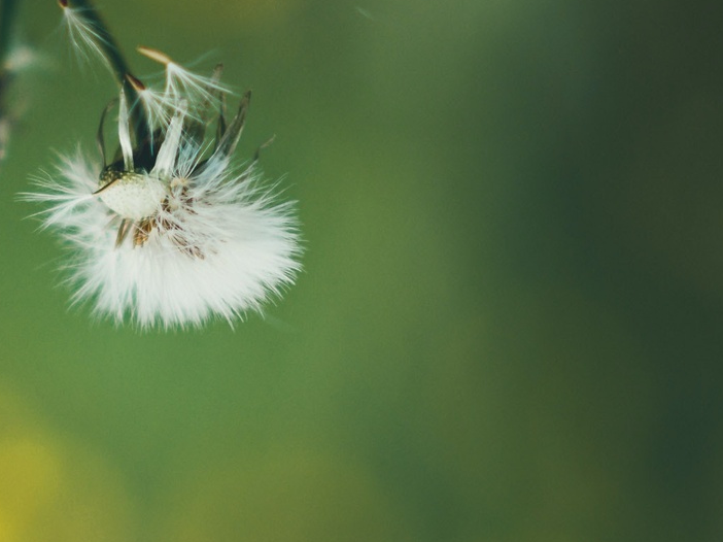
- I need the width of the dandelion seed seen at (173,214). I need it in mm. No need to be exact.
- Approximately 18 mm
